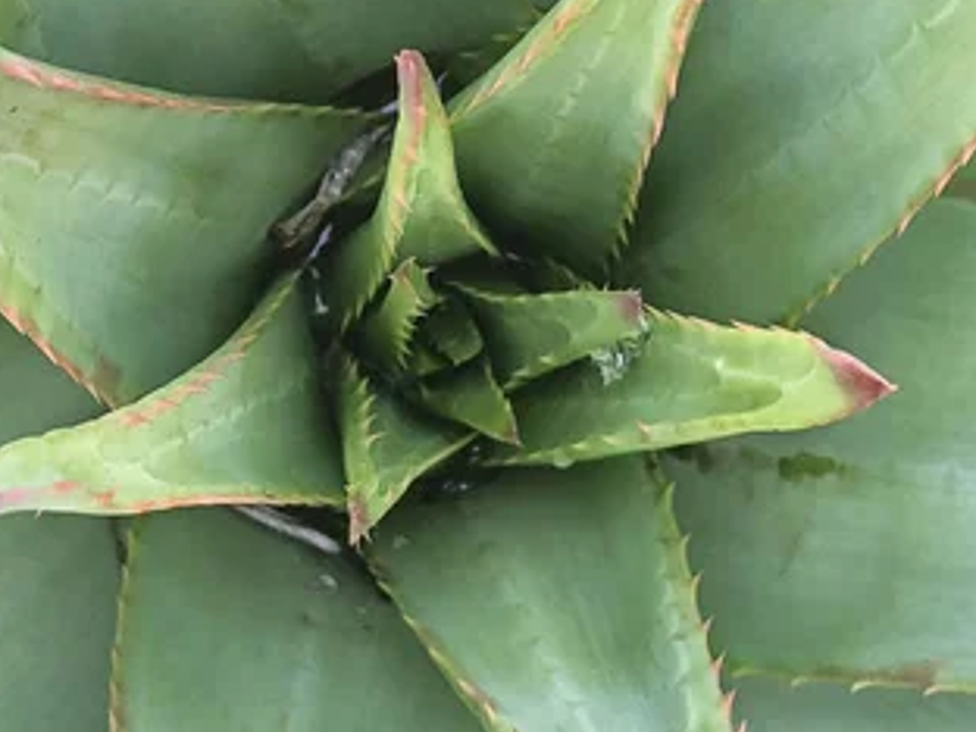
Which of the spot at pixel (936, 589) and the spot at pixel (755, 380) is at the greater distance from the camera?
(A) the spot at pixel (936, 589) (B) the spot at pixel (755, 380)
(A) the spot at pixel (936, 589)
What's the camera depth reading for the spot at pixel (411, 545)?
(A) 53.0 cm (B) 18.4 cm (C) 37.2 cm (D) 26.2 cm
(A) 53.0 cm
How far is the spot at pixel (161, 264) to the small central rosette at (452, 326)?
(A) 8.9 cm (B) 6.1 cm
(B) 6.1 cm
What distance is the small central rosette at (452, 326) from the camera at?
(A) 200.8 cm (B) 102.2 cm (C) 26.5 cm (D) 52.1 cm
(D) 52.1 cm
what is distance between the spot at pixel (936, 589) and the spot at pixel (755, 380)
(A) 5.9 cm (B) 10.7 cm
(B) 10.7 cm
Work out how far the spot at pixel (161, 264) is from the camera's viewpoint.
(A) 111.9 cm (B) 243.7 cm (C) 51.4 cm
(C) 51.4 cm
